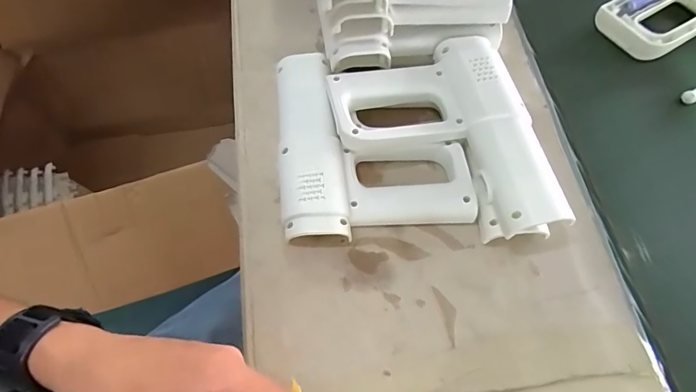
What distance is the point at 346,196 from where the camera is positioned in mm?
407

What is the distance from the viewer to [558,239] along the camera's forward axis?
40.8 cm

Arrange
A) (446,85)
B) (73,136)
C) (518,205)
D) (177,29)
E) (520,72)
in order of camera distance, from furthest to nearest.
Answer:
(73,136)
(177,29)
(520,72)
(446,85)
(518,205)

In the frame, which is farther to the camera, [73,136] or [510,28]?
[73,136]

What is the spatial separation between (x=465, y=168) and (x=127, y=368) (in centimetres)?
31.7

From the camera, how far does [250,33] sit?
1.716 ft

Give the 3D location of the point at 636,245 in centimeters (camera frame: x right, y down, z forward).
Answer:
(41.5, 7.1, 62.3)

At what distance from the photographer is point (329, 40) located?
44.0 centimetres

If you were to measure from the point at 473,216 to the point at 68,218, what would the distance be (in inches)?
29.04

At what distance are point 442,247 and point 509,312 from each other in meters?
0.08

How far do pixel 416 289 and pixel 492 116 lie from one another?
17.2cm

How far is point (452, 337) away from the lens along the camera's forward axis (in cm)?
37.5

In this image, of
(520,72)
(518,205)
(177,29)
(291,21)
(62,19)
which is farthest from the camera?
(177,29)

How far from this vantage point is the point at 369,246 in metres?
0.41

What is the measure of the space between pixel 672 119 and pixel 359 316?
434 millimetres

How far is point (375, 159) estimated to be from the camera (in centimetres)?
44.3

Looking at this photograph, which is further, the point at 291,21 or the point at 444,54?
the point at 291,21

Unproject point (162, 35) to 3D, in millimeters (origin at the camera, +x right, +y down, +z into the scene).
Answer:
(-490, -423, 1145)

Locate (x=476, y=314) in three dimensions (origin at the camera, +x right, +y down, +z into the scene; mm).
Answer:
(114, 105, 383)

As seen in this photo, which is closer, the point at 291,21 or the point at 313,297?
the point at 313,297

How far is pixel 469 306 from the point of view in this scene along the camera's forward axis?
1.268ft

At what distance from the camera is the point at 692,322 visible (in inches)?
35.65

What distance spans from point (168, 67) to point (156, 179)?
1.835 ft
